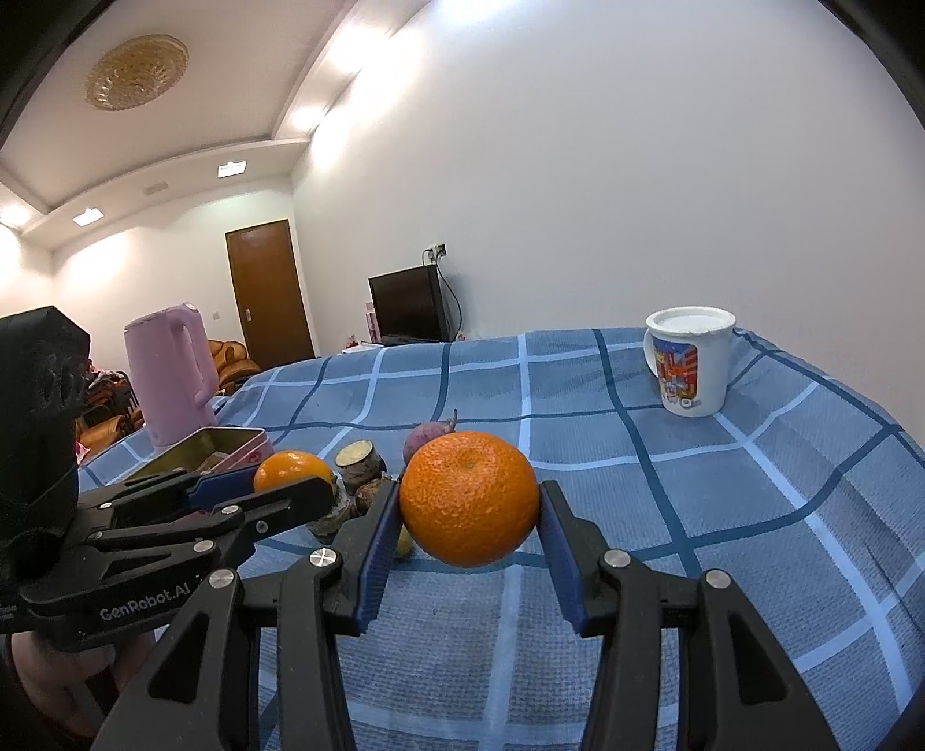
**If the bigger mandarin near (470, 491) is tapped gently on its right side as the camera sees it, so it shifts a bit, are the white mug and the bigger mandarin near (470, 491) closer together or further apart afterwards?**
further apart

**Suppose you skip the pink pitcher except when it is farther from the camera than the white mug. Do you skip the pink pitcher?**
no

**Is it wrong to say that the pink pitcher sits right of the white mug from the camera's point of view?**
yes

**Scanning the photo from right to left, which object comes up first: the bigger mandarin near (470, 491) or the pink pitcher?**
the bigger mandarin

